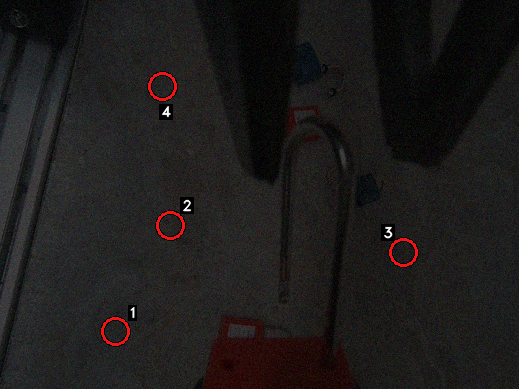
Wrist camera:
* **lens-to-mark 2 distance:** 0.327 m
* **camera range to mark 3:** 0.422 m
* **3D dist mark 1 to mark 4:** 0.258 m
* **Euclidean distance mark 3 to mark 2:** 0.334 m
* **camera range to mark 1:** 0.289 m
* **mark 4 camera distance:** 0.357 m
